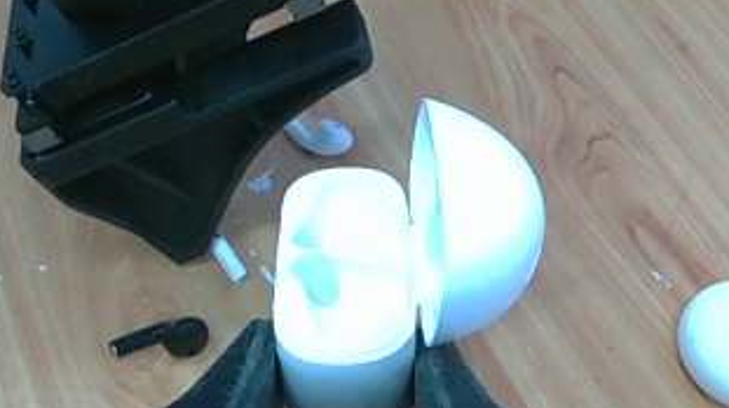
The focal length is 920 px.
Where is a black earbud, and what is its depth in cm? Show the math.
Location: (186, 338)
Opposite edges: (118, 337), (207, 337)
Size in pixels = 207 - 118 = 89 px
Actual size: about 3.0 cm
Distance = focal length * actual size / size in pixels = 920 * 3.0 / 89 = 31.0 cm
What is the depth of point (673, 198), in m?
0.381
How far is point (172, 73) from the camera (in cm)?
24.3
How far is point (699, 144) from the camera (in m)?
0.400
